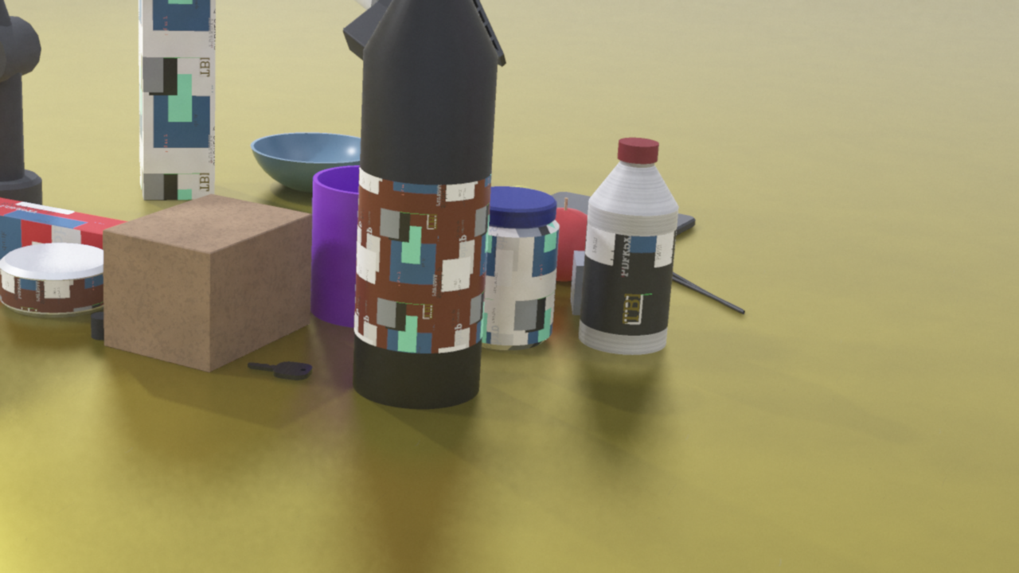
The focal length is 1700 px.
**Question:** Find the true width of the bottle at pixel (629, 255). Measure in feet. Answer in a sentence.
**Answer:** My estimate is 0.2 ft.

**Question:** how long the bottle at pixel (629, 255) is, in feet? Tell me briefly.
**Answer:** 0.5 ft.

